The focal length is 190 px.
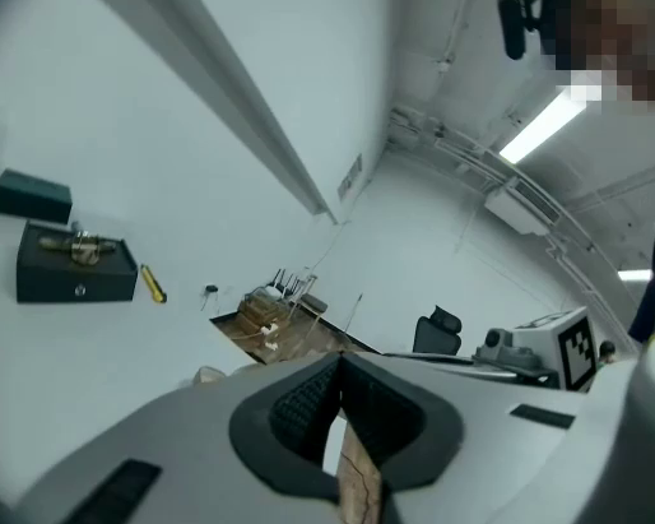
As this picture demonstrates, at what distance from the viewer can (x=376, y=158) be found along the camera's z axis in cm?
263.0

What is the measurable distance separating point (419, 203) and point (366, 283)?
1469 millimetres

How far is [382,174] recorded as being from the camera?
278.0cm

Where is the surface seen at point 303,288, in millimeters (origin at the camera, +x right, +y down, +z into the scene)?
(-279, 316, 2244)

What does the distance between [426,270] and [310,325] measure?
1829mm

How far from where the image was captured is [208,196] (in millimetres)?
897

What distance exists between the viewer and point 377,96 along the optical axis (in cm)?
148.2

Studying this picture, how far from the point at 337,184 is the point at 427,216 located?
61.97 inches

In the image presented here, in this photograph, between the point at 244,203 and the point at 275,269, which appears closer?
the point at 244,203

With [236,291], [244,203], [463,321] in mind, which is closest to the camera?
[244,203]

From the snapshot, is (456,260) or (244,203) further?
(456,260)

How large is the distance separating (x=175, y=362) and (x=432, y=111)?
119.46 inches

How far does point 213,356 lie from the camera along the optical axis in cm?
34.5

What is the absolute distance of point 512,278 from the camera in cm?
229.0

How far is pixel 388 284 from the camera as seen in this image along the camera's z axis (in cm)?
267.9

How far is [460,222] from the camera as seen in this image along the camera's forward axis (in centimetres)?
251.0

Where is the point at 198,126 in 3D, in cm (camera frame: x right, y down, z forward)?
(-55.1, -56.4, 63.1)

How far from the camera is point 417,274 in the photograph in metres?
2.607

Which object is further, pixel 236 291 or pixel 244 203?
pixel 236 291

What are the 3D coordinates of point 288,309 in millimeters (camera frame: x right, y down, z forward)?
(-431, 520, 2074)

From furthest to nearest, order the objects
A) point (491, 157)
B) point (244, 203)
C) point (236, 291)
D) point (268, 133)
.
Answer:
point (491, 157) > point (236, 291) > point (244, 203) > point (268, 133)

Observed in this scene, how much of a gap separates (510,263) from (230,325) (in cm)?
389.1

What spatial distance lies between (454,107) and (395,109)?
0.723 meters
